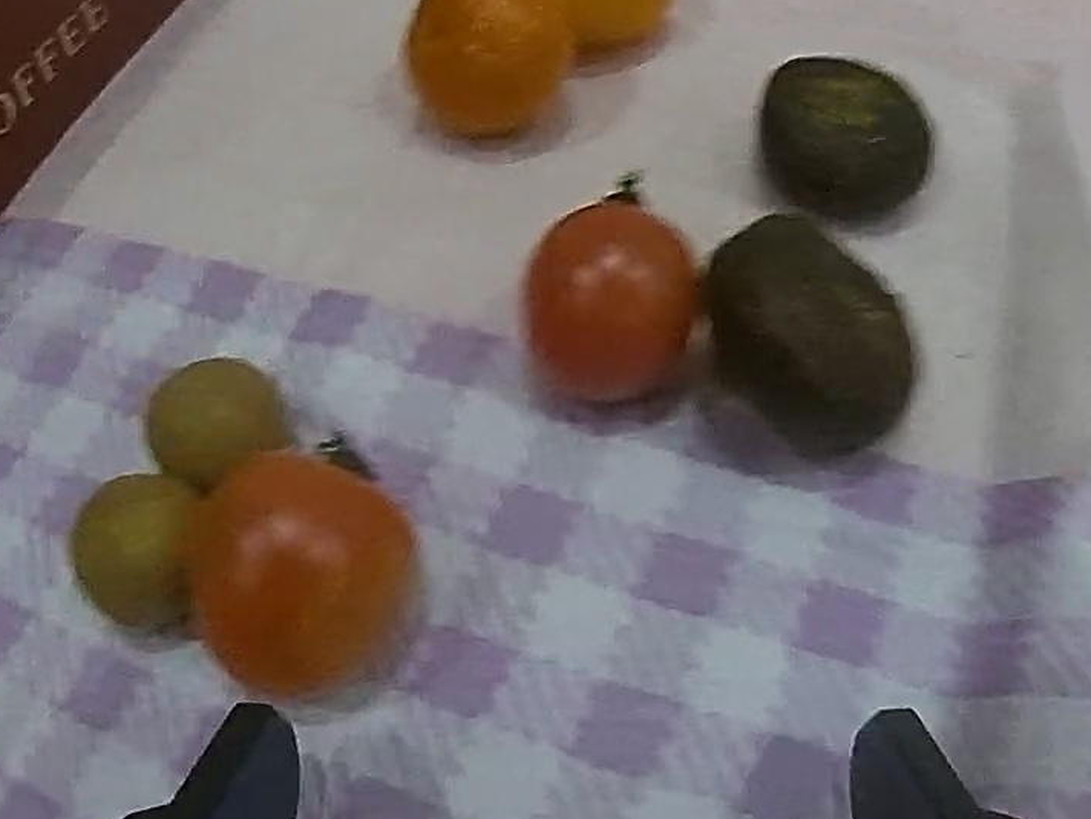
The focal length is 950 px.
In Hebrew reading order, which of the dark wrinkled fruit seen at column 809, row 335 or the red tomato seen at column 613, row 272 would be read first?
Answer: the dark wrinkled fruit
Consider two statements: the dark wrinkled fruit seen at column 809, row 335 is to the right of the red tomato seen at column 613, row 272, and the dark wrinkled fruit seen at column 809, row 335 is to the left of the red tomato seen at column 613, row 272. Which statement fails, the first claim or the second claim?
Answer: the second claim
